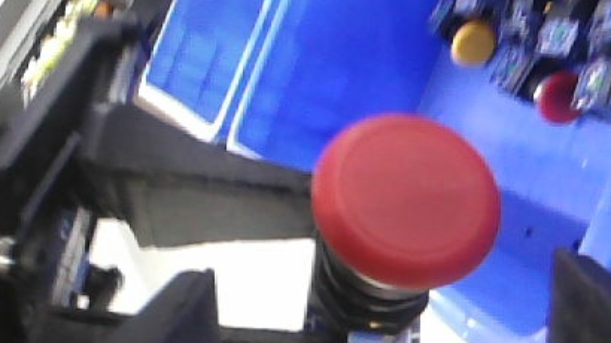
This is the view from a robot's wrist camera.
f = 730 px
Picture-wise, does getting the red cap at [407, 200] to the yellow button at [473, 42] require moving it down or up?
up
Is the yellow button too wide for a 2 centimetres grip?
yes
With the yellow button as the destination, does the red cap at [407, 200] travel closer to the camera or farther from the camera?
farther
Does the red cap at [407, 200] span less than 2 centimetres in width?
no
